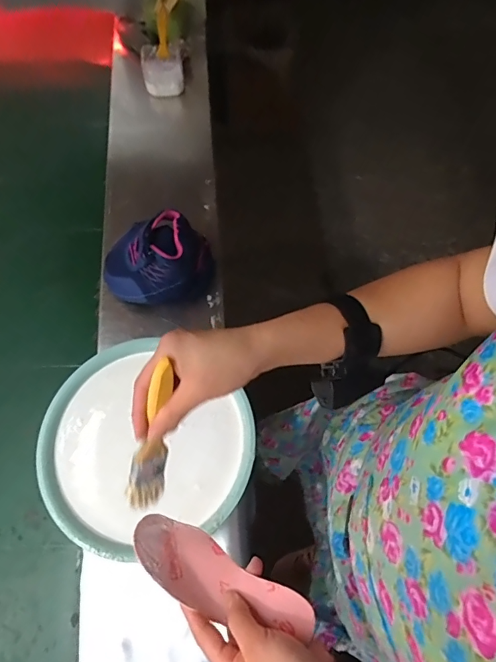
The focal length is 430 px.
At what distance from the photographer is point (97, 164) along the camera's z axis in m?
0.940

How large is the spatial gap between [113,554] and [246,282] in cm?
128.4

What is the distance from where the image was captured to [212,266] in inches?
32.84

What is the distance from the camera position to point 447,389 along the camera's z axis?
0.282m

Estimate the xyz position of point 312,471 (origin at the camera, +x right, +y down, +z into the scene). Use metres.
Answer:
(0.137, 0.298, 0.909)

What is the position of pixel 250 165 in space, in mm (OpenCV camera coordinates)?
(9, -665, 1727)

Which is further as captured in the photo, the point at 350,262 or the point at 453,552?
the point at 350,262

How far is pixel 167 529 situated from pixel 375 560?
20.0 centimetres

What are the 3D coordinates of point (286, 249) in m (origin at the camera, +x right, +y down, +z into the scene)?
(0.153, -0.324, 1.701)

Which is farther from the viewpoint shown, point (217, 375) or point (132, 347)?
point (132, 347)

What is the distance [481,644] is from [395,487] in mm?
104

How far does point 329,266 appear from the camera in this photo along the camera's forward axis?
174.4 centimetres

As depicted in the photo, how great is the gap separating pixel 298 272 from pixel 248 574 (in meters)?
1.442

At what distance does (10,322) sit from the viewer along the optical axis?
83.8 cm

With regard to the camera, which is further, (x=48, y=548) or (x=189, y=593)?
(x=48, y=548)

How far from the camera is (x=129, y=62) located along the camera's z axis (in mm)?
1118

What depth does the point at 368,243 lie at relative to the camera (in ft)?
5.564

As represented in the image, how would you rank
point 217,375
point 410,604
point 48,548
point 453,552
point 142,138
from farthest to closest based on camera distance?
point 142,138 > point 48,548 > point 217,375 > point 410,604 > point 453,552

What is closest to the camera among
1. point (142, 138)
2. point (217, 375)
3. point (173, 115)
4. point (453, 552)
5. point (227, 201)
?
point (453, 552)

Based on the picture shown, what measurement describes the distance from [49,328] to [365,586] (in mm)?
725

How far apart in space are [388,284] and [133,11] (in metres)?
1.049

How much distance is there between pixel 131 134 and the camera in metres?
1.210

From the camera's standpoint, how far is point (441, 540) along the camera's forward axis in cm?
25.1
